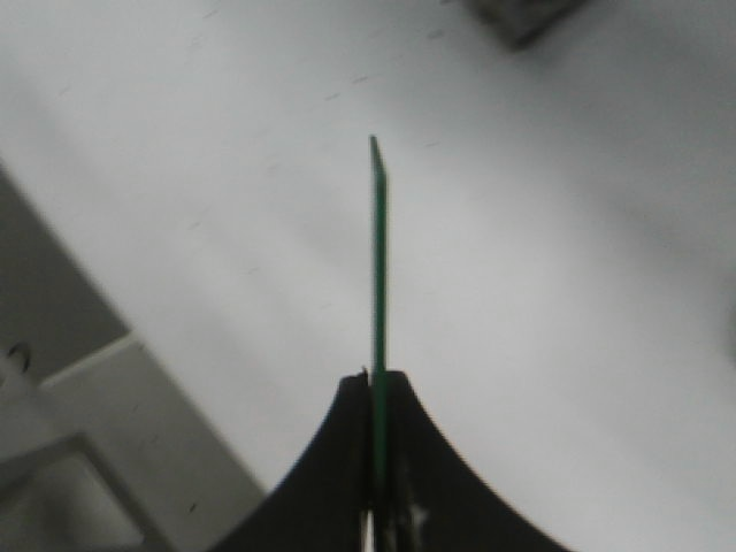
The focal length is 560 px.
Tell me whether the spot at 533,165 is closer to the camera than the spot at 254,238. yes
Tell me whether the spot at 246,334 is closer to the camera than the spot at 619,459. no
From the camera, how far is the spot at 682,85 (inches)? 8.6 inches
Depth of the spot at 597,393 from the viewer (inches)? 8.8 inches
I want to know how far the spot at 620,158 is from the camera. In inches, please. 8.8 inches
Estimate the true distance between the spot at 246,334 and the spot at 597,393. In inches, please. 6.1 inches
